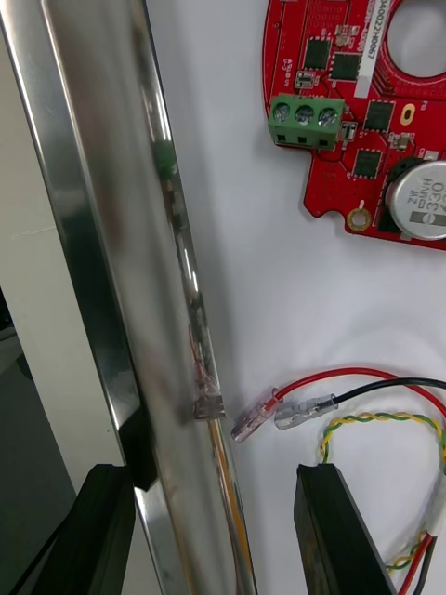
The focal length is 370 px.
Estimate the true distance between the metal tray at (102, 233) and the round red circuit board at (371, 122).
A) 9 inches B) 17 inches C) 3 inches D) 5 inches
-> C
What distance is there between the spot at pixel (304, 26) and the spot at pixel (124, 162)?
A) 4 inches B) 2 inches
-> B
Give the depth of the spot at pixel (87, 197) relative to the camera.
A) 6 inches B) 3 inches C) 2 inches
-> B
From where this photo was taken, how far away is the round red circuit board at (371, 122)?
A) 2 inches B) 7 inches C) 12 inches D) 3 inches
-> D
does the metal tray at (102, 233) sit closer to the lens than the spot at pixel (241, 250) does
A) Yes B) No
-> A
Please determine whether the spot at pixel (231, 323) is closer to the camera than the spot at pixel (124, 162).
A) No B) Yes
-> A
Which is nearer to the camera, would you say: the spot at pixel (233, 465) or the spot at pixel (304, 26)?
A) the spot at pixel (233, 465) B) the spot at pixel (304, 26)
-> B
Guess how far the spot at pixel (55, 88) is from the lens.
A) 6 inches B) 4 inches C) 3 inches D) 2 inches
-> C
